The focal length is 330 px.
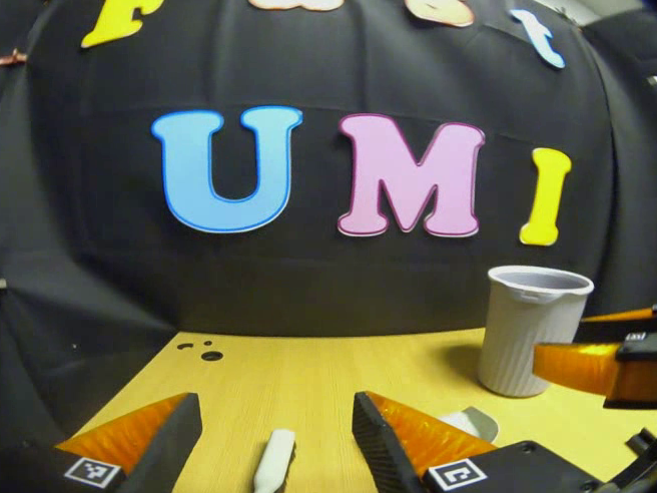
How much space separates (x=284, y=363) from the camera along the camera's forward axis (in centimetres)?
57.9

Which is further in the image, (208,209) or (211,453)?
(208,209)

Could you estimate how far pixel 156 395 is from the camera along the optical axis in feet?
1.354

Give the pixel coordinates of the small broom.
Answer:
(263, 484)

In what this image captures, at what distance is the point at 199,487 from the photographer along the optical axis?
238mm

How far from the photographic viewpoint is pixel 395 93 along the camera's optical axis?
1.835ft

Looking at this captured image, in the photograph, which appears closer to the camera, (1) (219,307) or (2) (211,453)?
(2) (211,453)

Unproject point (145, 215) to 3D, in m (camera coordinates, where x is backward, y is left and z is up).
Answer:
(-0.568, 0.365, 0.073)

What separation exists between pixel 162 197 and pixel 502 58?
32.78 inches

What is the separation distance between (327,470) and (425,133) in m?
0.651

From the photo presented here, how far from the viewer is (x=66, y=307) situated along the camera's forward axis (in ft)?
1.726

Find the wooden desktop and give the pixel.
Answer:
(284, 368)

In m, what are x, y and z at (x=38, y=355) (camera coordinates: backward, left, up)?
(-0.447, 0.623, -0.275)

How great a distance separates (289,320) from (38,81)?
89.4cm

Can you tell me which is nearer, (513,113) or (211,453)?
(211,453)

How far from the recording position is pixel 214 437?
0.337 metres

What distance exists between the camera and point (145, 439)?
0.075 metres

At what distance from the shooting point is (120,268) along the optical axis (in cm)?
59.1

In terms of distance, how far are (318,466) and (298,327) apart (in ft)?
1.298
